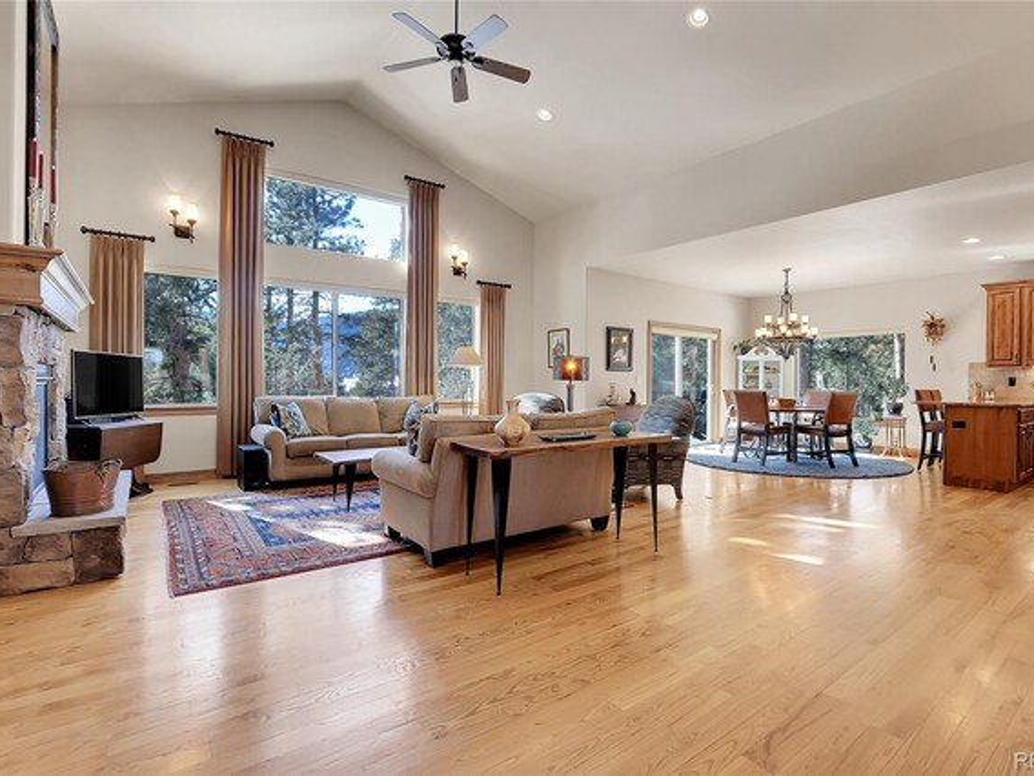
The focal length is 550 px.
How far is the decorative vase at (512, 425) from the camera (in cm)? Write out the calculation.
Edges: (506, 401), (523, 441)
Physical size ≈ 24.3 cm
Size in the image = √((523 − 506)² + (441 − 401)²) = 43 px
Distance from the camera = focal length × physical size ÷ size in the image = 550 × 24.3 ÷ 43 = 310.8 cm
